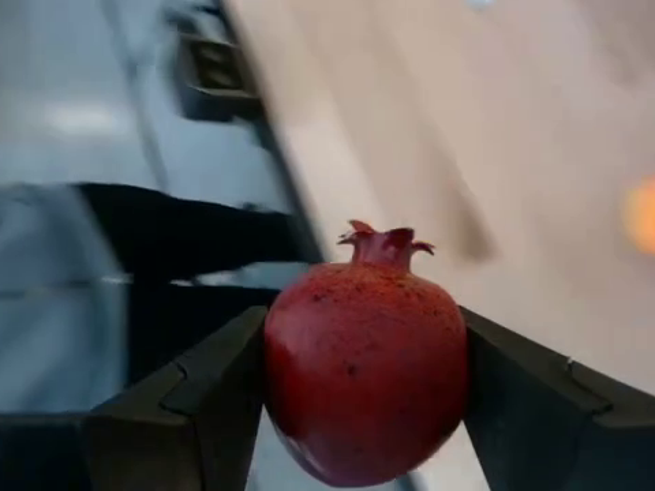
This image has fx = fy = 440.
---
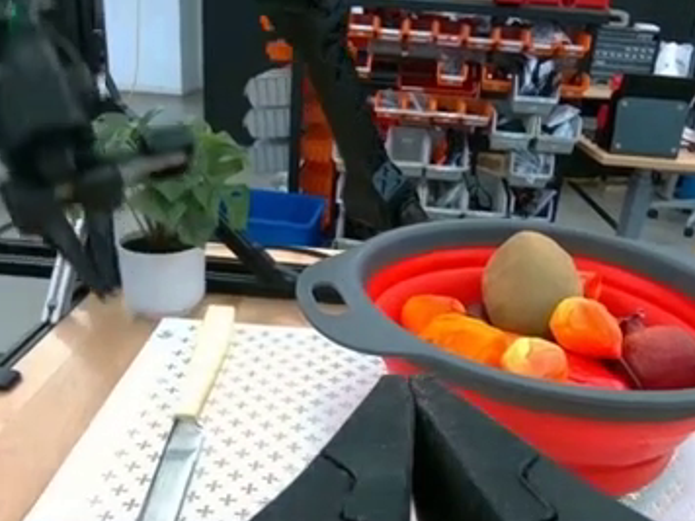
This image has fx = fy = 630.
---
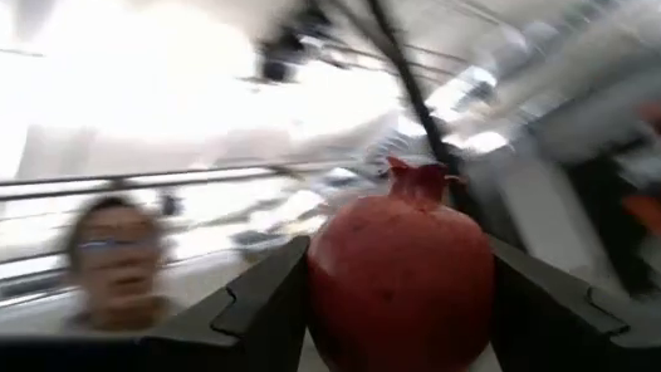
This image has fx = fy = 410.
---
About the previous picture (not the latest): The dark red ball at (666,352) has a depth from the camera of 0.280 meters.
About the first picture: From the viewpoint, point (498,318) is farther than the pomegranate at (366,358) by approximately 0.115 meters.
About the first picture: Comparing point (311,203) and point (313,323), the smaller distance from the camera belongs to point (313,323).
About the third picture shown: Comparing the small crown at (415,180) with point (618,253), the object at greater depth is point (618,253).
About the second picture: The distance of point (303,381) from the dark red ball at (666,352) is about 0.193 meters.
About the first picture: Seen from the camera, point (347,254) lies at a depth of 0.260 meters.
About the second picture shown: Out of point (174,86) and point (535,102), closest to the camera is point (535,102).
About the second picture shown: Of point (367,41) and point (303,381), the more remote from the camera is point (367,41).
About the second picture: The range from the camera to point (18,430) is 0.510 meters.
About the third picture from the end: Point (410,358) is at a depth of 0.082 meters.
